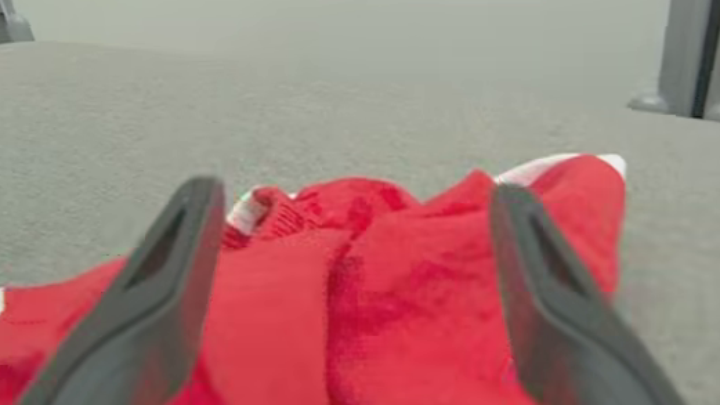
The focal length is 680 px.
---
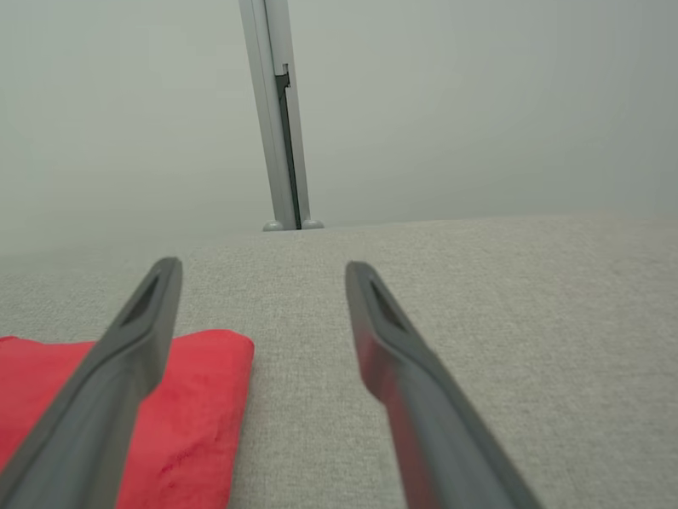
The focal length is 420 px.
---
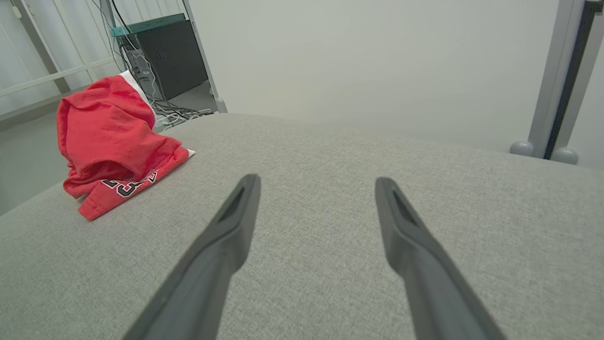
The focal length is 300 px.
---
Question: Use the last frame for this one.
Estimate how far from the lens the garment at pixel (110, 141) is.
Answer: ~34.7 cm

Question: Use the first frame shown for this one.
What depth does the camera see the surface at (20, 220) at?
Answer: ~32.7 cm

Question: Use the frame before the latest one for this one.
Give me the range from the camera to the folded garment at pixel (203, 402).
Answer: ~18.8 cm

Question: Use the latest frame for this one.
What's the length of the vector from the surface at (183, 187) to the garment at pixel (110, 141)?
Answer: ~9.9 cm

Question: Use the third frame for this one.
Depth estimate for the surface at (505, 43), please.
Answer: ~46.4 cm

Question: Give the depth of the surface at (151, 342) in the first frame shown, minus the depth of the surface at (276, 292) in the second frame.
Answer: -23.7 cm

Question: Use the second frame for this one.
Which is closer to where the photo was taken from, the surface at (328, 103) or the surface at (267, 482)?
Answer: The surface at (267, 482)

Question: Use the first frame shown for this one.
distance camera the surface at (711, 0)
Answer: ~58.7 cm

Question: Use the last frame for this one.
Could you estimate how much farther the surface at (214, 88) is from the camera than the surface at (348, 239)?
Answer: ~85.5 cm

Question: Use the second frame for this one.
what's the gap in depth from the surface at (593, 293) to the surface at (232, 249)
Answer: ~9.3 cm

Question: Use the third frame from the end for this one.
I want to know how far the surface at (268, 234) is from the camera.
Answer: ~22.8 cm

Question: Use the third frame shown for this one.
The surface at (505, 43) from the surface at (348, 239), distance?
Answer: ~47.3 cm

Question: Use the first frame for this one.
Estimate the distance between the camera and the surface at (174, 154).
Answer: ~36.9 cm

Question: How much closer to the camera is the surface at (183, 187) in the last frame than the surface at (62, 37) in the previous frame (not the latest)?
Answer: 21.8 cm

